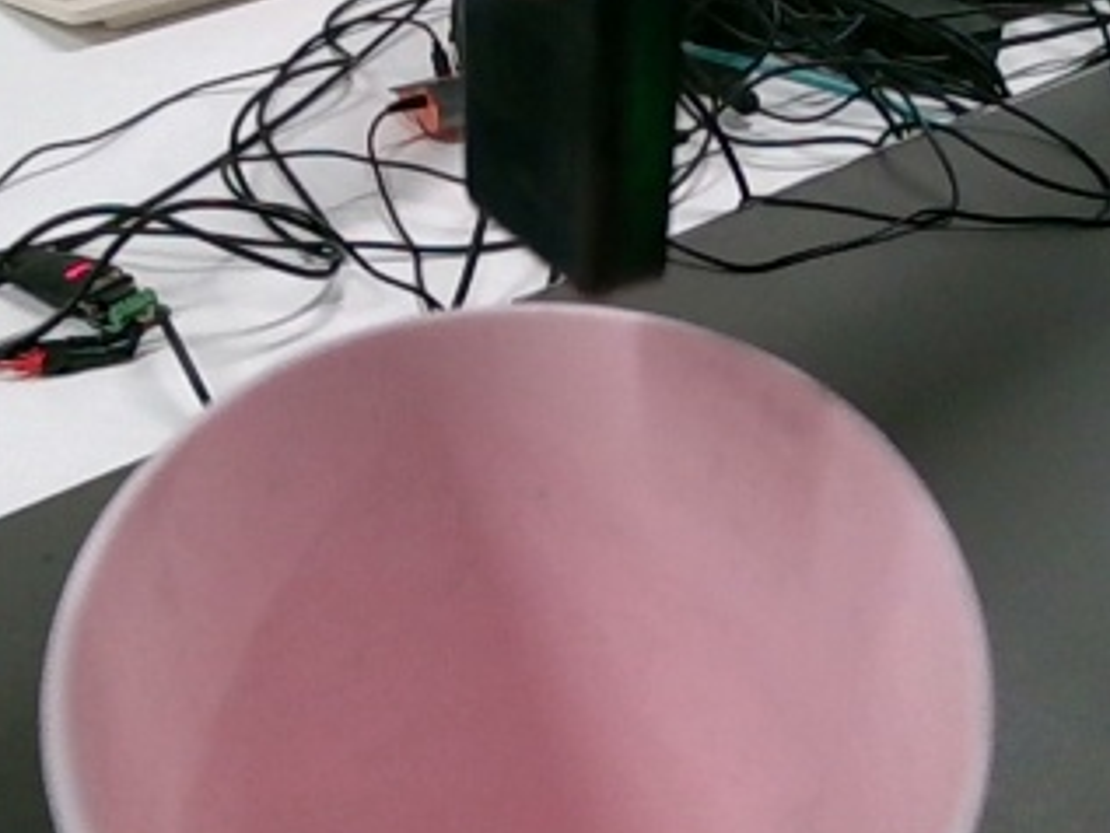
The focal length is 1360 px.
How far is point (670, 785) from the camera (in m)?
0.164
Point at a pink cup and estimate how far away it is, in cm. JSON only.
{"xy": [519, 708], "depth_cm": 16.1}
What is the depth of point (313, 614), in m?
0.137
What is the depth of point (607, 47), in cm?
12.5
